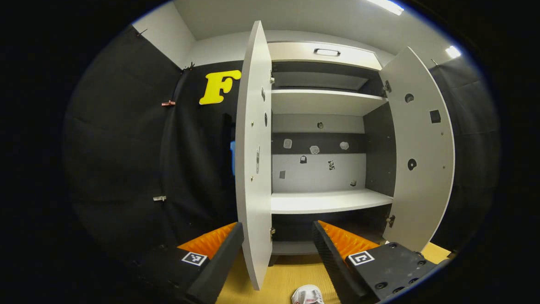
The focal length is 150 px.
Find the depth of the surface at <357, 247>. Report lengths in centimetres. Close to 7.3 cm.
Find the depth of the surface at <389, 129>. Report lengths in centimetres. Close to 43.4 cm.
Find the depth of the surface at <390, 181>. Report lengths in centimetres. Close to 42.1 cm.
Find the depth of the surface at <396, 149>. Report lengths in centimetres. Close to 39.2 cm.
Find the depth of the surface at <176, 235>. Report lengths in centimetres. Close to 72.0 cm.
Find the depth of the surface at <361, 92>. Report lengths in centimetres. Close to 62.2 cm.
